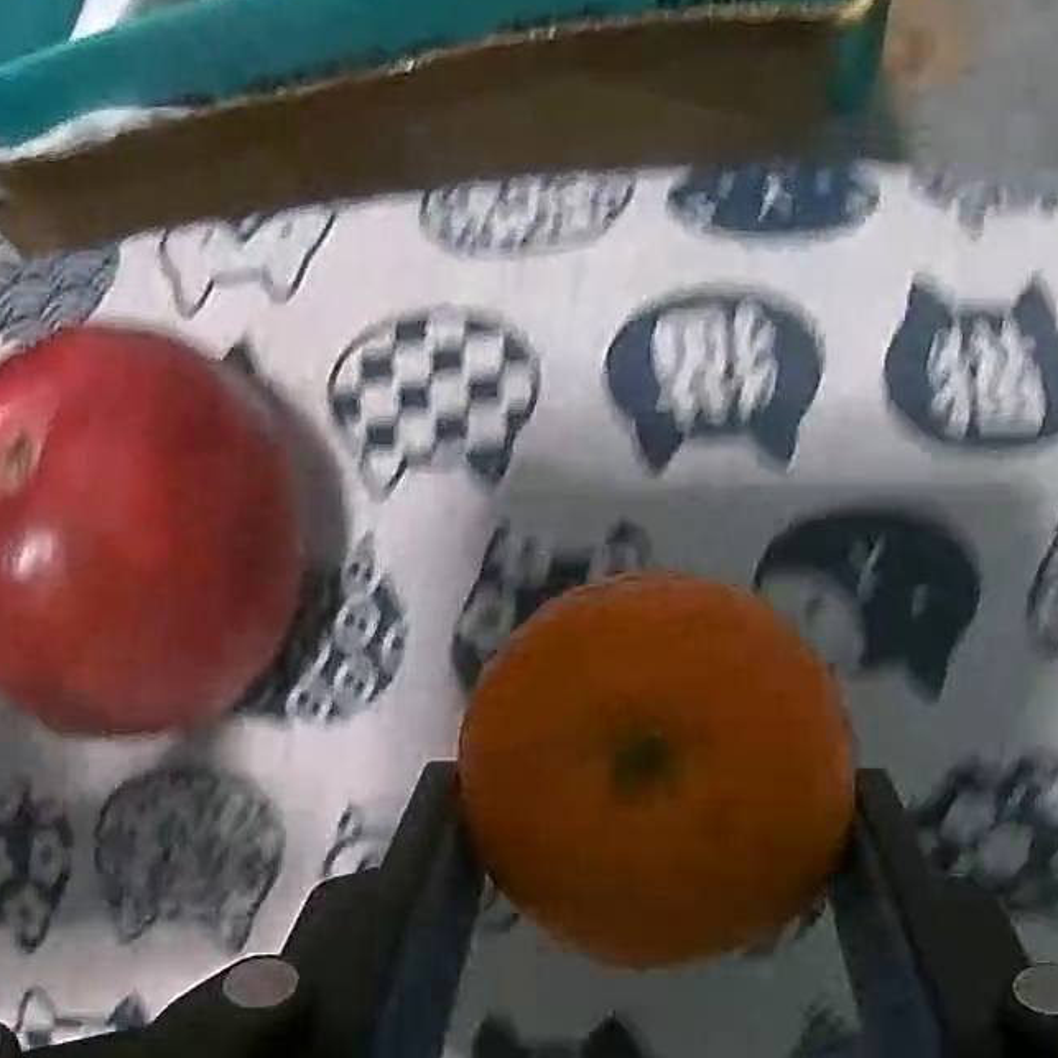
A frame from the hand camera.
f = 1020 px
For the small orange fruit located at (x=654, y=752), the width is 1.6 inches.
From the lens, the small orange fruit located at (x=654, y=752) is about 3.8 inches away.
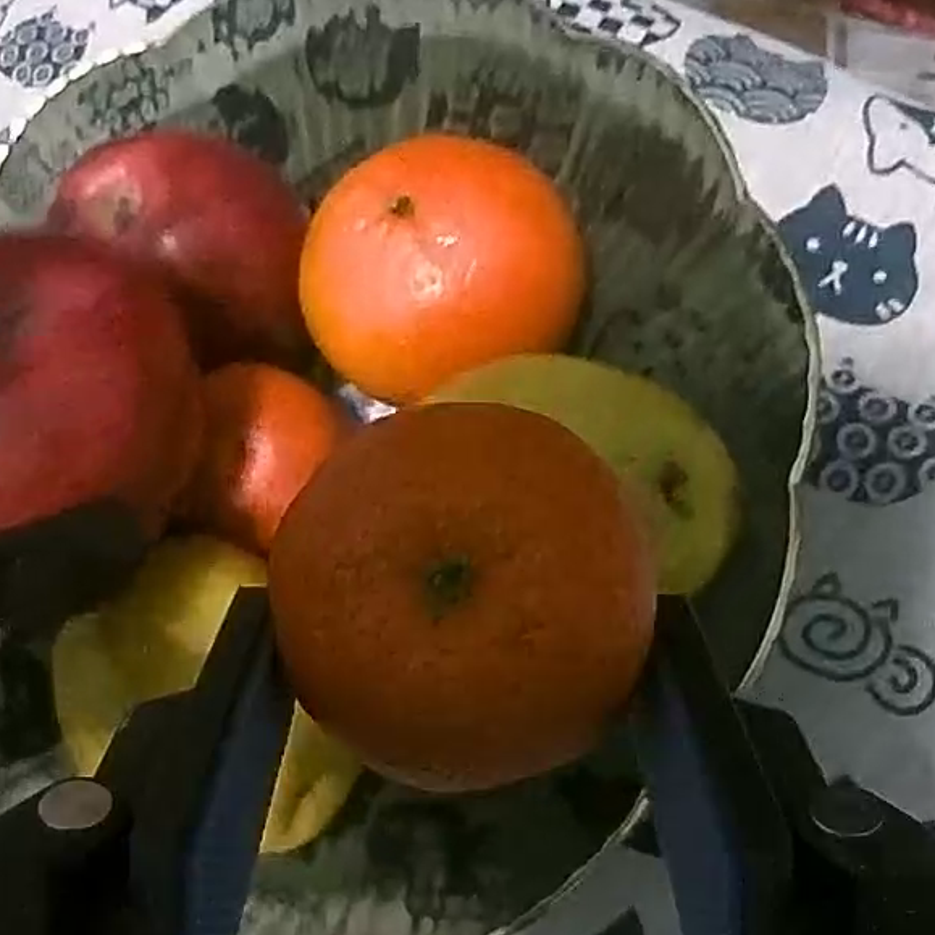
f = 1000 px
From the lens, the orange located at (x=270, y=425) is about 8.5 inches away.
